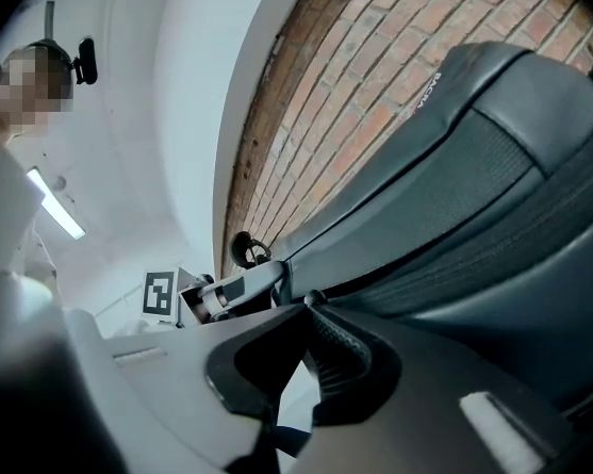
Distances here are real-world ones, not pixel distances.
Distance, the spot at <235, 129> to the spot at <191, 270>?
It comes to 2.743 meters.
Could you estimate how far the spot at <279, 205> is from the camera?
Depth: 0.680 meters.
What's the 3D distance the spot at <279, 205> to the spot at <227, 123>?
About 0.378 meters, straight-line.
i need the depth for the spot at <235, 129>
Looks like 0.529 meters.
Range to the spot at <215, 112>?
Around 0.445 meters.
quick q: the spot at <191, 270> under 5 meters from the cam? Yes or no?
yes
Can you tell how much farther the camera is from the spot at <277, 203> than from the spot at <297, 183>?
Roughly 0.133 meters farther from the camera.
